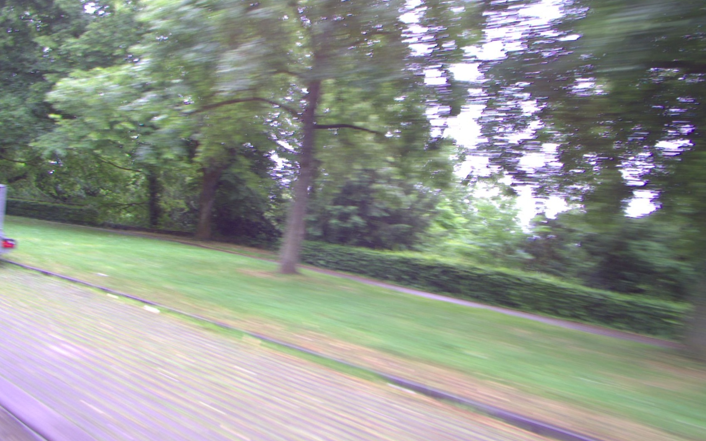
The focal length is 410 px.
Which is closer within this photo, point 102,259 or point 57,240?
point 102,259

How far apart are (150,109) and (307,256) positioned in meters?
10.8

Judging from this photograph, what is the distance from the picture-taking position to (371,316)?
22.4 feet

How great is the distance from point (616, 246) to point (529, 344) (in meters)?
9.33

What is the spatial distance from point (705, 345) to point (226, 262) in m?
11.5

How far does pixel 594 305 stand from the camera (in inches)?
529

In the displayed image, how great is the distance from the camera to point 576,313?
1388cm

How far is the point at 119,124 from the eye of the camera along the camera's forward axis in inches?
617

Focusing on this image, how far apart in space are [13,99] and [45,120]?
1.22 metres

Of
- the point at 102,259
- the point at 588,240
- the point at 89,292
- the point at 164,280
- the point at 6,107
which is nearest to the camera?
the point at 89,292

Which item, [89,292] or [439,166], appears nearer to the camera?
[89,292]

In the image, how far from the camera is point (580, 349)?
6.43 metres

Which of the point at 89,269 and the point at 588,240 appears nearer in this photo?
the point at 89,269

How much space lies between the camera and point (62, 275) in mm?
7859

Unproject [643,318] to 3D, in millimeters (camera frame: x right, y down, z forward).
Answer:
(8837, 2885, 12387)

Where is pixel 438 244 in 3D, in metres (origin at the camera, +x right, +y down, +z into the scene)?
(3.77, 1.04, 18.24)

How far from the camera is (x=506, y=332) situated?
6.69 meters

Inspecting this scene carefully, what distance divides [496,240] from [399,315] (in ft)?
33.9

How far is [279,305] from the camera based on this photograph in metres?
6.90

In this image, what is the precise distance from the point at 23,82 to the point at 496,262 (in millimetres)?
21500

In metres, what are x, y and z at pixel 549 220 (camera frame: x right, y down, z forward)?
(8.52, -0.01, 17.88)

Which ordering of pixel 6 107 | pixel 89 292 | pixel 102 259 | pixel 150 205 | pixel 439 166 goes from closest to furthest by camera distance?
pixel 89 292
pixel 102 259
pixel 439 166
pixel 6 107
pixel 150 205

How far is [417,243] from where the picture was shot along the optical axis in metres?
18.9
